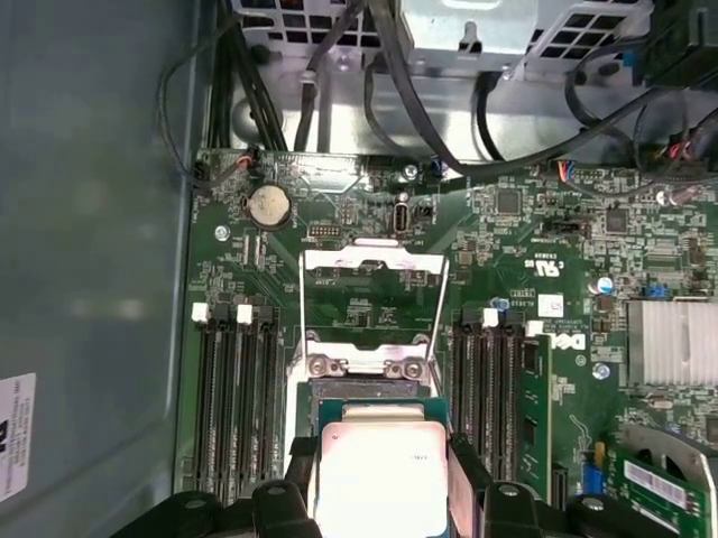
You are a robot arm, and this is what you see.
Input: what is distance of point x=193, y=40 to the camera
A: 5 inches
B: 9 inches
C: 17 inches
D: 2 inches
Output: B
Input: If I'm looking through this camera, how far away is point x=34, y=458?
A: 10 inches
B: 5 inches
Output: B
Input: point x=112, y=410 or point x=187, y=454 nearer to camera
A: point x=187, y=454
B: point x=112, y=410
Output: B
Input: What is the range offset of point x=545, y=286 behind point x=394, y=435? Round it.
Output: 3 inches
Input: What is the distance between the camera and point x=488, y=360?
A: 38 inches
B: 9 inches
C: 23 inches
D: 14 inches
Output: B
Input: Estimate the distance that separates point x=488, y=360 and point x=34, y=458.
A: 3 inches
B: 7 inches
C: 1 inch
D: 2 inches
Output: B
